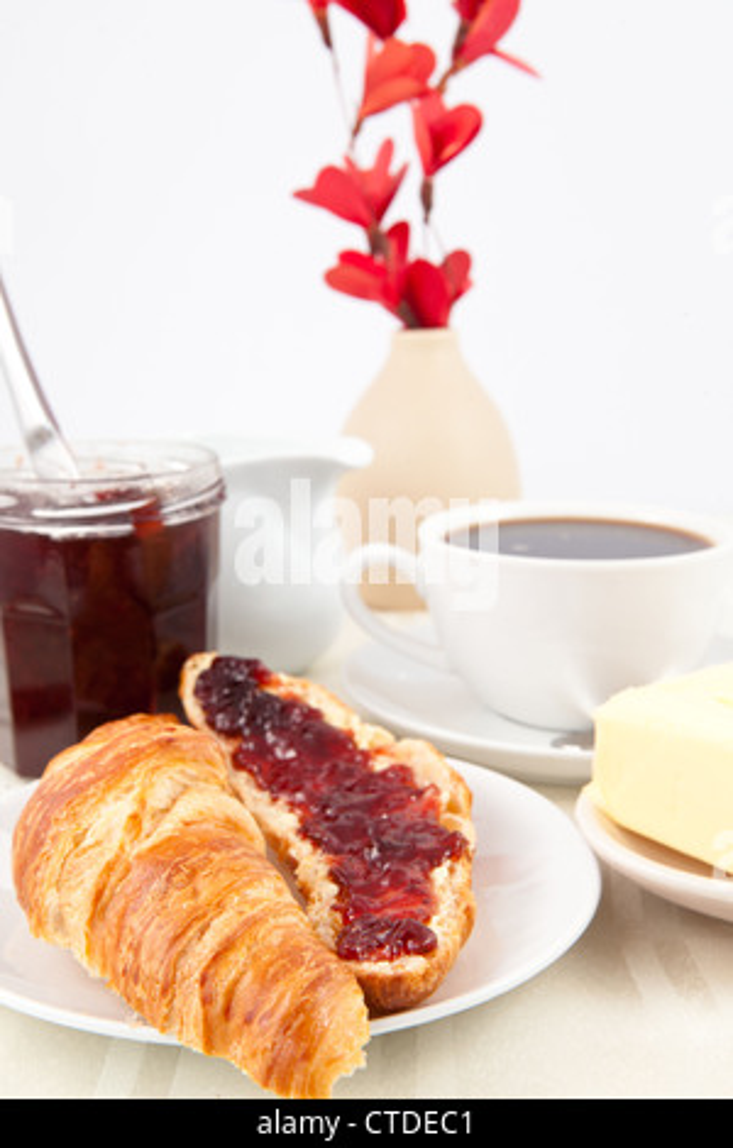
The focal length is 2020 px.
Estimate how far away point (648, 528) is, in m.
0.73
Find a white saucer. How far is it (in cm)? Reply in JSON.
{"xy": [460, 719], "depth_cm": 71.2}
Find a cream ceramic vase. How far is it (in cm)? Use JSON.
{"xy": [423, 450], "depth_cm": 83.9}
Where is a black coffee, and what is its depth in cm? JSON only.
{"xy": [580, 538], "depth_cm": 72.8}
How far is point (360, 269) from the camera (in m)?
0.83
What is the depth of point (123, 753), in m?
0.59
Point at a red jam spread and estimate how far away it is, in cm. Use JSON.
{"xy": [340, 809], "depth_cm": 61.1}
